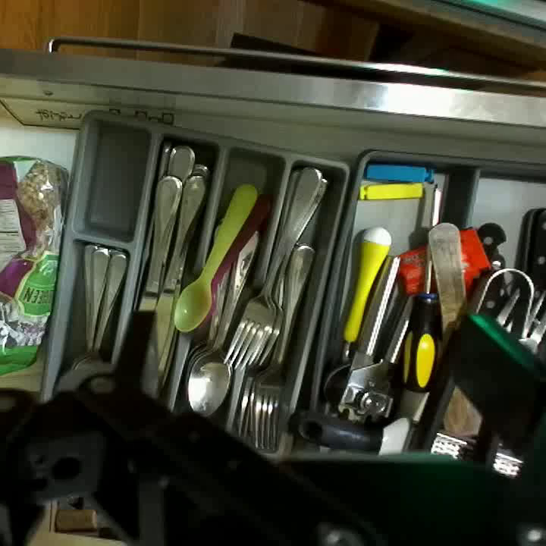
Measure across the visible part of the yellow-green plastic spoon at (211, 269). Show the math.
Physical size ~ 15.9 cm
Edge pixels: (181, 330), (253, 186)
Size in the image = sqrt((253 - 181)**2 + (330 - 186)**2) = 161 px
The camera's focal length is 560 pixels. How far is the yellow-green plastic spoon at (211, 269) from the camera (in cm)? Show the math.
Distance = focal length * physical size / size in the image = 560 * 15.9 / 161 = 55.3 cm
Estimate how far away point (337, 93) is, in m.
0.434
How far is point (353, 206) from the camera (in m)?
0.525
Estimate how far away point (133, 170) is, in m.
0.547
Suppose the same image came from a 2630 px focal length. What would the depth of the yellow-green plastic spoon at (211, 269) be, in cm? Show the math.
Distance = focal length * physical size / size in the image = 2630 * 15.9 / 161 = 259.7 cm
